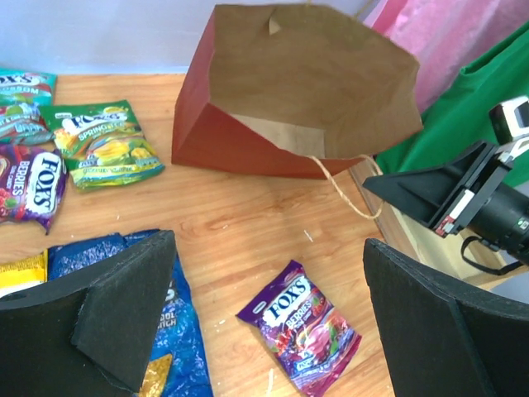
(1) In a mirror-image copy of the picture, is the green packet near <105, 149> farther left than the purple packet near <312, 342>?
A. no
B. yes
Solution: A
(2) Choose false or true: the purple packet near <312, 342> is to the left of the green packet near <105, 149>.
A. false
B. true
Solution: A
(3) If the yellow wrapper near <26, 273> were knocked straight sideways toward the farther of the photo's left and right edges, which edge would it head for, left or right?
A. left
B. right
Solution: B
(4) With a dark bar growing down from the image's top, would the purple packet near <312, 342> stay uncovered longer than the yellow wrapper near <26, 273>?
A. yes
B. no
Solution: A
